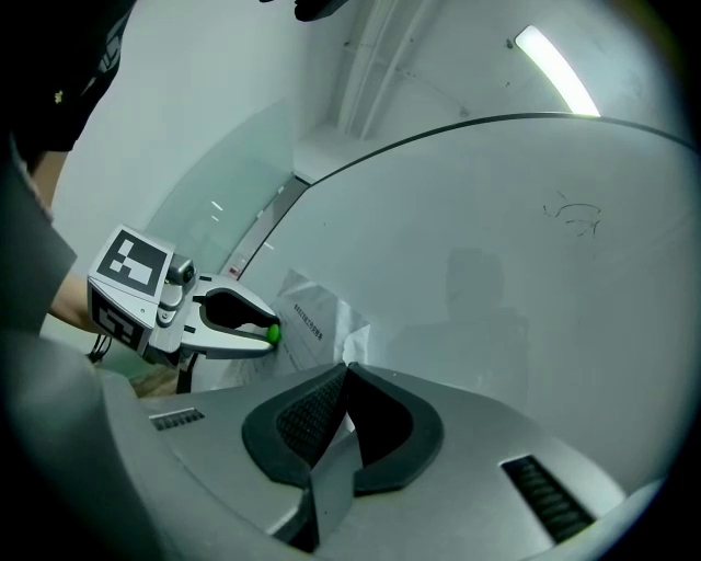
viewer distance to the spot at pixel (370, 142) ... 193.2 cm.
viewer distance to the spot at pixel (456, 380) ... 6.9 cm.
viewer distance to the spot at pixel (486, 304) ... 7.9 cm.
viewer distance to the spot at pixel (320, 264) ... 21.8 cm.
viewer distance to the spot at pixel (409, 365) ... 8.9 cm.
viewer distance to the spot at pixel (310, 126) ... 163.7 cm.
